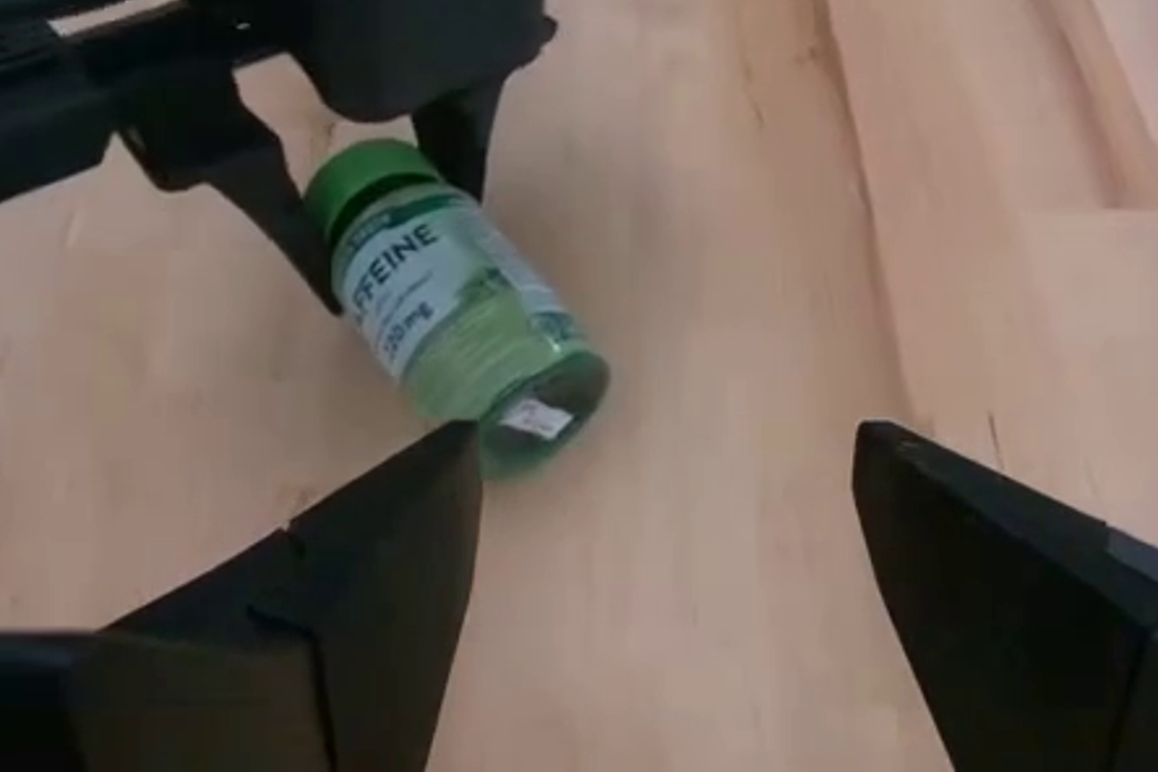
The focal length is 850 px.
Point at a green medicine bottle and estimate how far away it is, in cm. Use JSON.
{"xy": [457, 314], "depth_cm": 21.0}
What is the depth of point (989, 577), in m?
0.08
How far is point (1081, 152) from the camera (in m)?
0.27
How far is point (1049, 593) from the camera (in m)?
0.07
